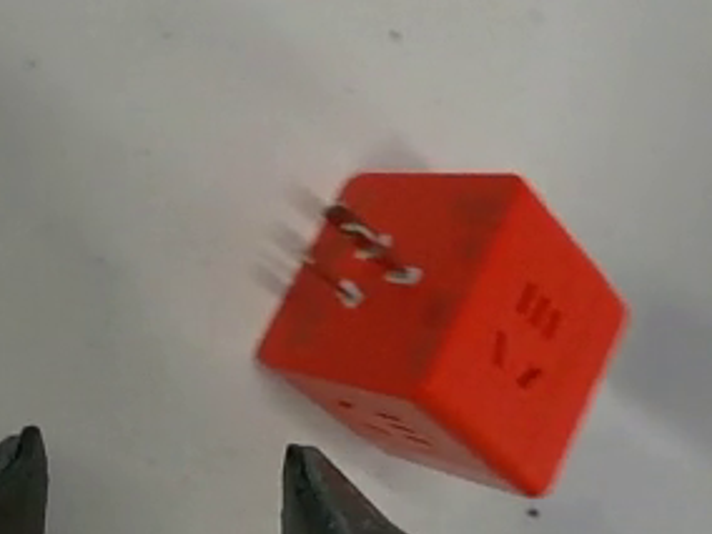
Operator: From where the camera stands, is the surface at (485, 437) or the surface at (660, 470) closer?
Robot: surface at (485, 437)
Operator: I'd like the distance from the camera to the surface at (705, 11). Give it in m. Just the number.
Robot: 0.393
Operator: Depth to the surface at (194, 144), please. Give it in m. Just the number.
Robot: 0.238
